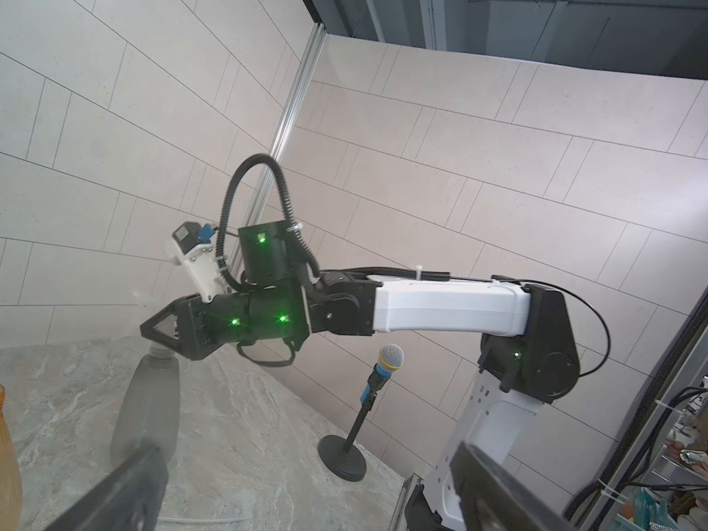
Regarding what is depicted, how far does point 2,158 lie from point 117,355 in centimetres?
37.9

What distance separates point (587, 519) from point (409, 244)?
2.011 feet

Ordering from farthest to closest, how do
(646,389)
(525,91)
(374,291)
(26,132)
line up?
(525,91)
(646,389)
(26,132)
(374,291)

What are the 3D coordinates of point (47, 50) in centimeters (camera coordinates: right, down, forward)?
(-48.3, -32.0, 43.2)

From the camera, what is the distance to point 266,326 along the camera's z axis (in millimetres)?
337

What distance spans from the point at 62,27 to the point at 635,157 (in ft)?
3.415

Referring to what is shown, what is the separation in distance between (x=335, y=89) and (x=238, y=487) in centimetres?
92.1

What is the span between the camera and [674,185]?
2.193 feet

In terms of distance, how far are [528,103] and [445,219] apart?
28.3cm

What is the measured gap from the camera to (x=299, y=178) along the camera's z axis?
907 millimetres

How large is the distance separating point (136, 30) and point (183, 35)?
9.4 centimetres

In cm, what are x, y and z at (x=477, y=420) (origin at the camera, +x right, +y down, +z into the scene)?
(16.0, 19.4, 42.6)

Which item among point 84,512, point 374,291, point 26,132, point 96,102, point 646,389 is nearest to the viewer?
point 84,512

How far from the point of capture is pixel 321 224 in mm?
876

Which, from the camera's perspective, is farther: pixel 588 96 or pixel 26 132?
pixel 588 96

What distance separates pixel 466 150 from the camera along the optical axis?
2.558 ft

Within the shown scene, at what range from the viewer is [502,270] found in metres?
0.739

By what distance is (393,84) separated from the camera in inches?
33.30

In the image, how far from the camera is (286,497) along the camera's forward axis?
48.7 centimetres

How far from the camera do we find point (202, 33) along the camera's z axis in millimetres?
632

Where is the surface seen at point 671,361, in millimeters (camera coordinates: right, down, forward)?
(563, 164, 635)

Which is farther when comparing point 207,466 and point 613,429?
point 613,429

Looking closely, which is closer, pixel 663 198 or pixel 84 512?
pixel 84 512
